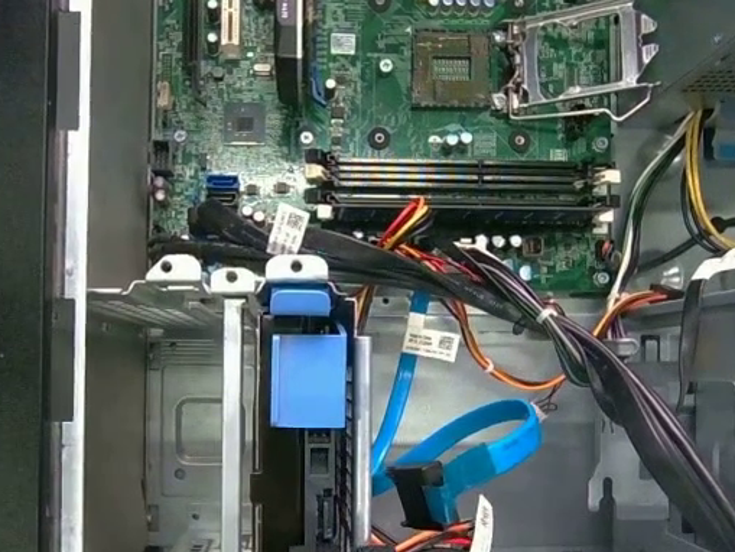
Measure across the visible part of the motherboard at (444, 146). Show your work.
Actual size ≈ 24.2 cm
Endpoints: (150, 146), (611, 146)
Size in the image = 611 − 150 = 461 px
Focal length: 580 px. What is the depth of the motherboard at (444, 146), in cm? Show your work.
Distance = focal length × actual size ÷ size in the image = 580 × 24.2 ÷ 461 = 30.4 cm
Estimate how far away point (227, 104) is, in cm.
30.2
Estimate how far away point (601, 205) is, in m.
0.287
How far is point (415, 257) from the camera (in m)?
0.255
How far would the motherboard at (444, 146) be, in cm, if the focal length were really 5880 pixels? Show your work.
Distance = focal length × actual size ÷ size in the image = 5880 × 24.2 ÷ 461 = 308.7 cm
